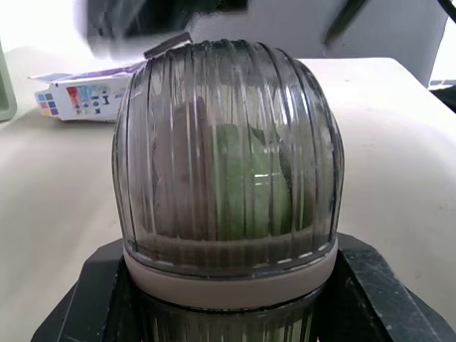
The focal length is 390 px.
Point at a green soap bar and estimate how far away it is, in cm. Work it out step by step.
Pixel: (244, 188)
Opposite edges: (250, 130), (253, 238)
Apparent size = sqrt((253 - 250)**2 + (238 - 130)**2) = 108 px
Actual size ~ 1.7 cm
Depth = focal length * actual size / apparent size = 390 * 1.7 / 108 = 6.1 cm
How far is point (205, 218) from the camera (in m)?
0.06
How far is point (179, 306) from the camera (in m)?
0.07
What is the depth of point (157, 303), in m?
0.07
